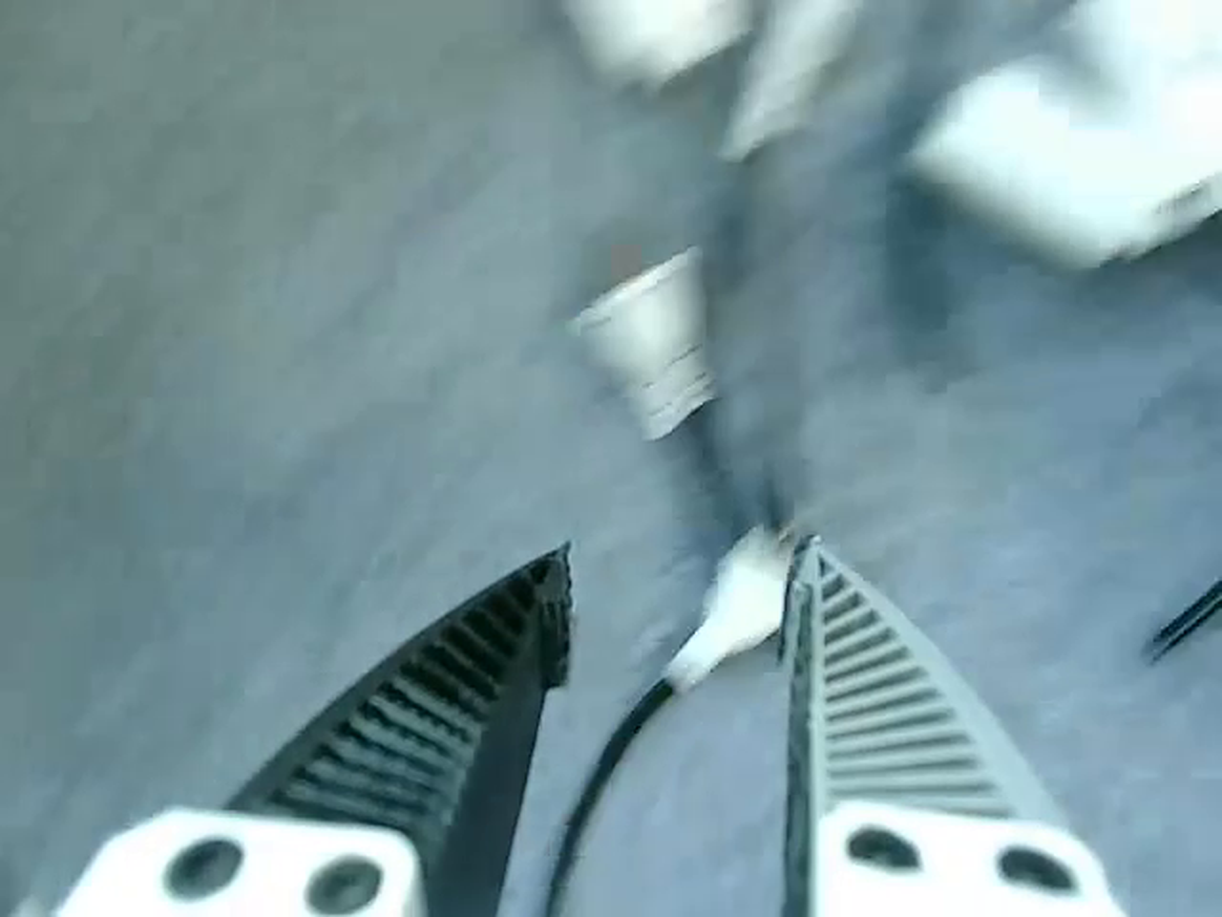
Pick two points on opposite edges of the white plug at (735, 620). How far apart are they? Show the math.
Real size ≈ 4.8 cm
Edge pixels: (709, 673), (781, 532)
Size in the image = sqrt((781 - 709)^2 + (673 - 532)^2) = 158 px
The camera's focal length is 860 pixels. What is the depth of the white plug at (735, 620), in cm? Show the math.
Depth = focal length * real size / size in the image = 860 * 4.8 / 158 = 26.1 cm
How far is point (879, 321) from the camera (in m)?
0.240
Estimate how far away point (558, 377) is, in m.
0.258
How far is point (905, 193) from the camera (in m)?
0.236
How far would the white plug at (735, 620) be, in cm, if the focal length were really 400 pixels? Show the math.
Depth = focal length * real size / size in the image = 400 * 4.8 / 158 = 12.2 cm
